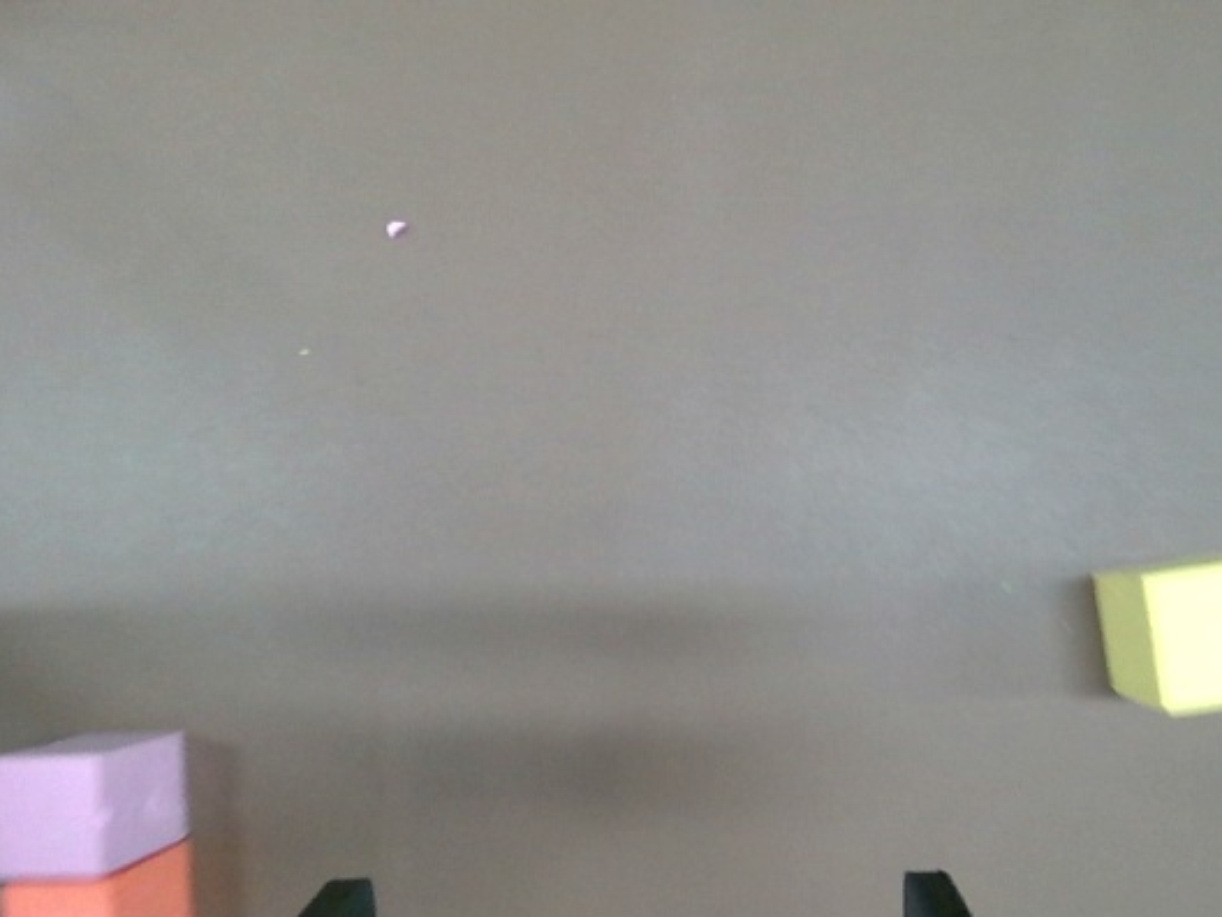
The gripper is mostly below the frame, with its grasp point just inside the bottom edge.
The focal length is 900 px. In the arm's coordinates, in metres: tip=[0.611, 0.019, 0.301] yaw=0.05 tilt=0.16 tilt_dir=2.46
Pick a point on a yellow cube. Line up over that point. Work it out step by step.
Yellow cube: at (1202, 637)
Going straight down, the gripper lands at: (748, 670)
Error right in the picture ≈ 0.195 m
Error up in the picture ≈ 0.022 m
Picture right, in the arm's axes = (cos(yaw), sin(yaw)) = (cos(0.05), sin(0.05)) = (0.999, 0.050)
Picture up, in the arm's axes = (-sin(yaw), cos(yaw)) = (-0.050, 0.999)
Move = error right × picture right + error up × picture up = 0.195 × (0.999, 0.050) + 0.022 × (-0.050, 0.999) = (0.194, 0.032) m
New position = tip + move = (0.611, 0.019) + (0.194, 0.032) = (0.805, 0.051) m
Distance to move = √(0.194² + 0.032²) = 0.197 m
Lined up already (within 0.02 m)? 0.197 ≥ 0.02, so no
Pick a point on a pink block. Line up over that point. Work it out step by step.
Pink block: at (86, 804)
Going straight down, the gripper lands at: (748, 670)
Error right in the picture ≈ -0.319 m
Error up in the picture ≈ -0.056 m
Picture right, in the arm's axes = (cos(yaw), sin(yaw)) = (cos(0.05), sin(0.05)) = (0.999, 0.050)
Picture up, in the arm's axes = (-sin(yaw), cos(yaw)) = (-0.050, 0.999)
Move = error right × picture right + error up × picture up = -0.319 × (0.999, 0.050) + (-0.056) × (-0.050, 0.999) = (-0.316, -0.072) m
New position = tip + move = (0.611, 0.019) + (-0.316, -0.072) = (0.295, -0.053) m
Distance to move = √((-0.316)² + (-0.072)²) = 0.324 m
Lined up already (within 0.02 m)? 0.324 ≥ 0.02, so no
